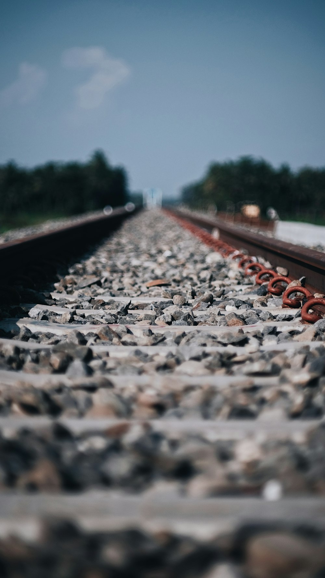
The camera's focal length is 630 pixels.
1. With the gripper opened to 0.03 m, will the brown stone at 41,477 fit between the fingers?
A. Yes B. No
B
2. What's the z-distance of the brown stone at 41,477 from the camera?
A. 0.833 m B. 1.433 m C. 2.465 m
A
